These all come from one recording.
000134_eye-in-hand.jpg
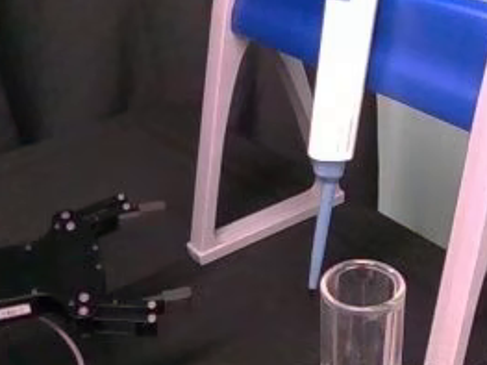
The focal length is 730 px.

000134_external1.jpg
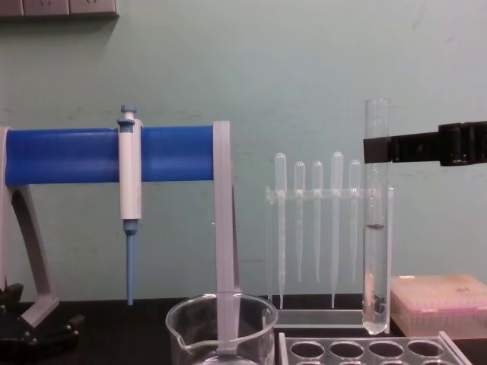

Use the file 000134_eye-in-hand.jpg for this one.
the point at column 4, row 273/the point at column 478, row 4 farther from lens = the point at column 4, row 273
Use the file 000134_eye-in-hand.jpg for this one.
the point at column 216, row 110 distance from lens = 615 mm
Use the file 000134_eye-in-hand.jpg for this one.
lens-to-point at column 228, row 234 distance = 686 mm
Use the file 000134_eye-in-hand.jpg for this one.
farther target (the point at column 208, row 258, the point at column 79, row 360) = the point at column 208, row 258
